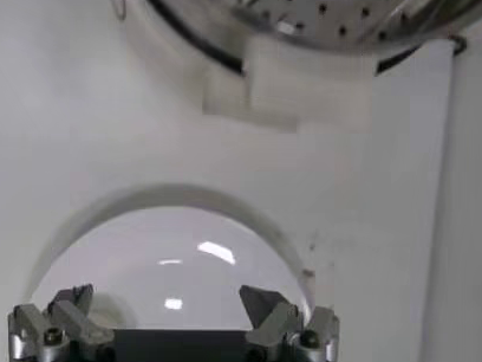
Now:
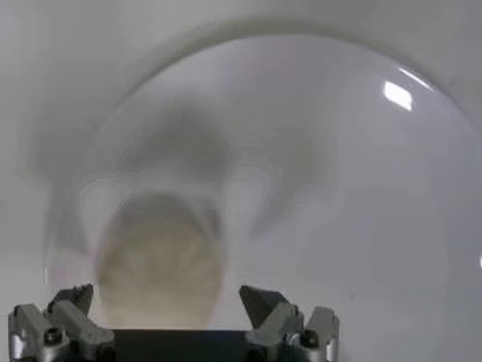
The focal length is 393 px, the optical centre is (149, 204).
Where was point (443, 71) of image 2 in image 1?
[287, 226]
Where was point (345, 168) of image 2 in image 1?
[217, 285]
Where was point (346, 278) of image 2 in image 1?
hidden
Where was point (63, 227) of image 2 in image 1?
hidden
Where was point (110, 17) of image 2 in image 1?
[73, 176]
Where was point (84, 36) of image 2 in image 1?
[55, 187]
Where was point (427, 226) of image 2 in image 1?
hidden
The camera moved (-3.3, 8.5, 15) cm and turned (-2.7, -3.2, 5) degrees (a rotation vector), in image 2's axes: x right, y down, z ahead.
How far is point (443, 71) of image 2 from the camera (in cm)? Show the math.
Same point in image 1: (287, 226)
Lens distortion: small
Without the rotation = (287, 226) rotated by (2.7, 3.2, -5) degrees = (313, 194)
Shift in x = 313 - 443 = -130 px
Pixels from centre = 313 - 149 = 164 px
Depth = (focal length × move right - pixels from centre × move ahead) / shift = (393 × (-3.3) - 164 × 15) / (-130) = (-1296.9 - 2460) / (-130) = -3756.9 / (-130) = 28.9 cm
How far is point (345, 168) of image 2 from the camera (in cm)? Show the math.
Same point in image 1: (217, 285)
Lens distortion: small
Without the rotation = (217, 285) rotated by (2.7, 3.2, -5) degrees = (245, 260)
Shift in x = 245 - 345 = -100 px
Pixels from centre = 245 - 149 = 96 px
Depth = (focal length × move right - pixels from centre × move ahead) / shift = (393 × (-3.3) - 96 × 15) / (-100) = (-1296.9 - 1440) / (-100) = -2736.9 / (-100) = 27.4 cm
